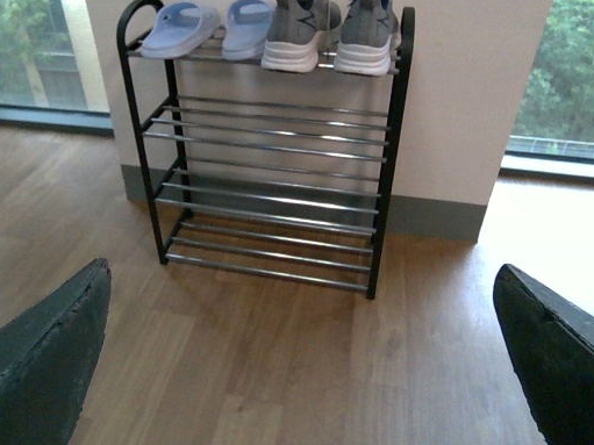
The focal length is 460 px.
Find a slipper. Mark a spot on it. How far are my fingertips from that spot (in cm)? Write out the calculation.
Where the fingertips would meet: pixel (301, 275), depth ≈ 10.0 cm
Slipper: pixel (186, 23), depth ≈ 90.9 cm
Ahead = object depth - fingertip depth = 90.9 - 10.0 = 80.9 cm
Right of the fingertips ≈ -16.3 cm
Down from the fingertips ≈ -31.4 cm
Distance = √(ahead² + right² + down²) = √(80.9² + (-16.3)² + (-31.4)²) = 88.3 cm
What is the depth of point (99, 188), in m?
1.459
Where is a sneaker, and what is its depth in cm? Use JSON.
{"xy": [305, 26], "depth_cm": 77.6}
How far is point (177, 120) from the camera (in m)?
1.207
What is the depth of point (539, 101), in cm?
133.1
